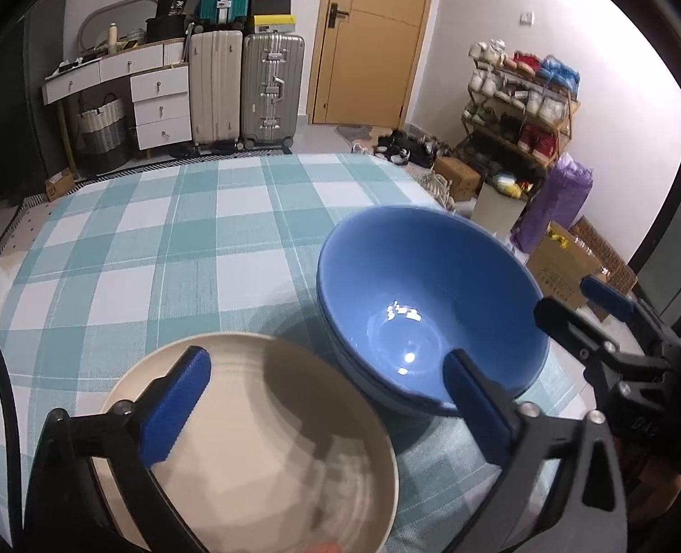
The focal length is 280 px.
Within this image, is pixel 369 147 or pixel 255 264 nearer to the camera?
pixel 255 264

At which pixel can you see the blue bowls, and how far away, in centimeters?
(427, 301), 29.2 centimeters

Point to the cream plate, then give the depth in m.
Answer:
[260,460], 0.184 m

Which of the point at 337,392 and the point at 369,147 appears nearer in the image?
the point at 337,392

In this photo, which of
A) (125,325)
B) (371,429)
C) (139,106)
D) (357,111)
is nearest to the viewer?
(371,429)

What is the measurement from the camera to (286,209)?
1.418ft

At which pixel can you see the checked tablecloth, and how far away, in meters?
(152, 256), 0.313 meters

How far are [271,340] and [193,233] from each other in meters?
0.228

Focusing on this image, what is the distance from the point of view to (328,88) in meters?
2.196

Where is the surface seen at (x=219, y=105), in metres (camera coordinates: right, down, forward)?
(-0.787, -1.136, 1.457)

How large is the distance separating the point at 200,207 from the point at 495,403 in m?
0.457

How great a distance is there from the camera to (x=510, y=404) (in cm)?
7.4

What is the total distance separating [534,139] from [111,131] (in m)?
2.867

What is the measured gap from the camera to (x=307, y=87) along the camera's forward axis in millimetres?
2132

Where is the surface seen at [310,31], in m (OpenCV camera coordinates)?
(-0.219, -2.122, 1.693)

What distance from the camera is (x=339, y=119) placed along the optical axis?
249.0 cm

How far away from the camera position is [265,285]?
32.0 cm

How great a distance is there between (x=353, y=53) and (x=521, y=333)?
2.777 meters

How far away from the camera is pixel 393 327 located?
0.276m

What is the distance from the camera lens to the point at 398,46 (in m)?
2.045
